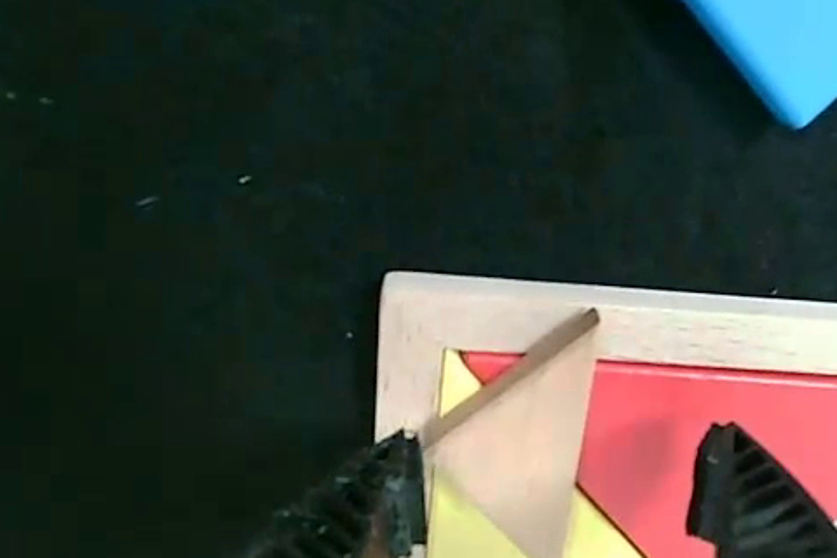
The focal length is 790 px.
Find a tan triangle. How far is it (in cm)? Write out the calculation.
Location: (523, 450)
Endpoints: (425, 421), (579, 445)
Apparent size = sqrt((579 - 425)**2 + (445 - 421)**2) = 156 px
True size ~ 2.7 cm
Depth = focal length * true size / apparent size = 790 * 2.7 / 156 = 13.7 cm
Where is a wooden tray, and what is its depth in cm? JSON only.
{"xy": [401, 311], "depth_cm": 12.5}
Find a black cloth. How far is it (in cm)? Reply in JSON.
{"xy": [150, 119], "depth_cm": 11.7}
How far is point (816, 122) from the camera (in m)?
0.122
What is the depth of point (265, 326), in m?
0.132
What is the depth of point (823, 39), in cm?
10.9
